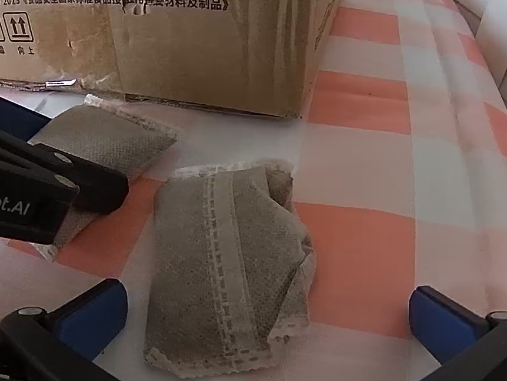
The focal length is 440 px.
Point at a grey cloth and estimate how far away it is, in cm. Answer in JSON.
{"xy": [233, 255], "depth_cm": 14.7}
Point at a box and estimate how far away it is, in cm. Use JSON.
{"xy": [217, 37], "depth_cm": 19.4}
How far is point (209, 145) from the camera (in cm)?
21.2
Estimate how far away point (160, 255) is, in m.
0.15
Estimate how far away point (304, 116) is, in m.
0.23
